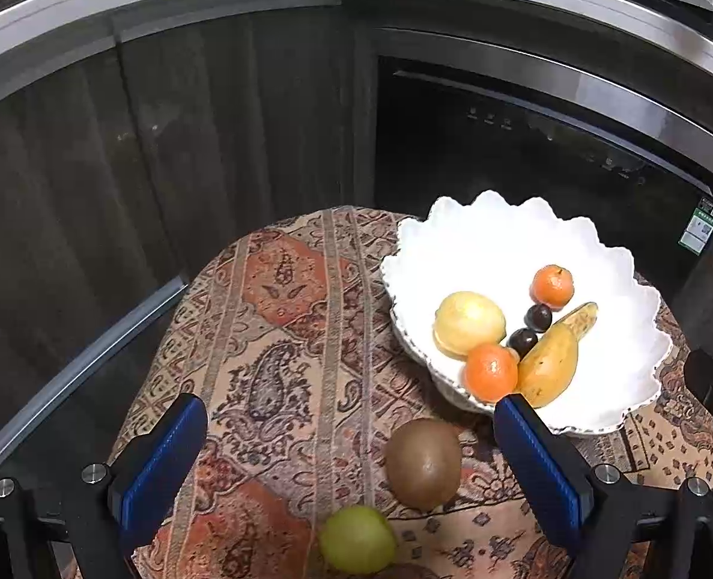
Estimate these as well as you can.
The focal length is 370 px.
what's the real distance the white scalloped bowl near column 481, row 235 to the green fruit near column 358, row 539
Use cm. 32.5 cm.
Tell me how far into the scene the lemon near column 469, row 323 sits, measured from the camera. Use cm. 28.7 cm.
Range to the banana near column 580, row 317 in cm? 31.3 cm.
